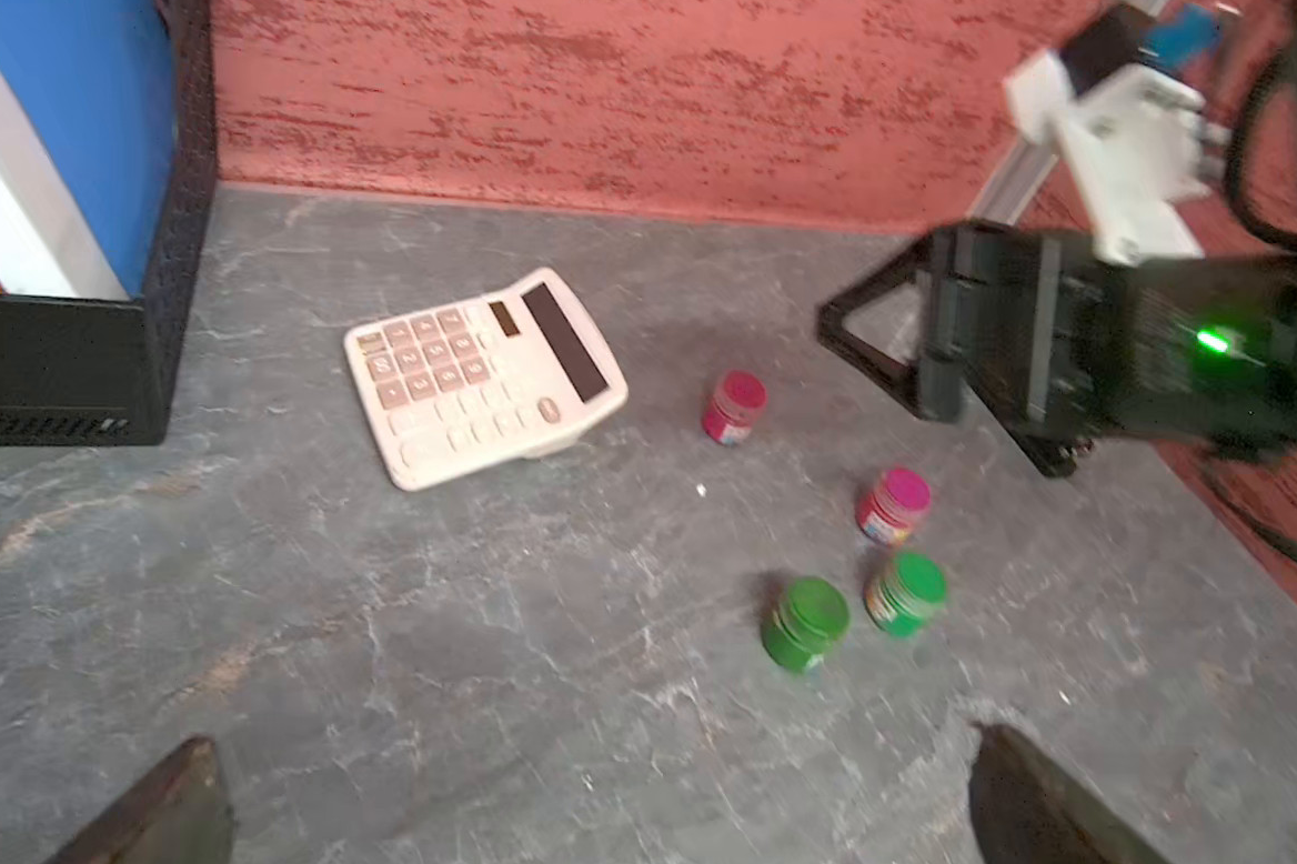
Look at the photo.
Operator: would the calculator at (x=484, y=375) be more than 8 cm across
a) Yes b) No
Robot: a
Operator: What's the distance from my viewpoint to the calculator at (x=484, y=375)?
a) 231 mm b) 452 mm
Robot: b
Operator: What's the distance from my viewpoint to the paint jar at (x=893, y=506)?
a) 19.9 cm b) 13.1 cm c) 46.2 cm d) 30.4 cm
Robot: c
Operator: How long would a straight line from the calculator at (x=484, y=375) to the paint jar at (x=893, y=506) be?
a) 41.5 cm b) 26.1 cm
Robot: b
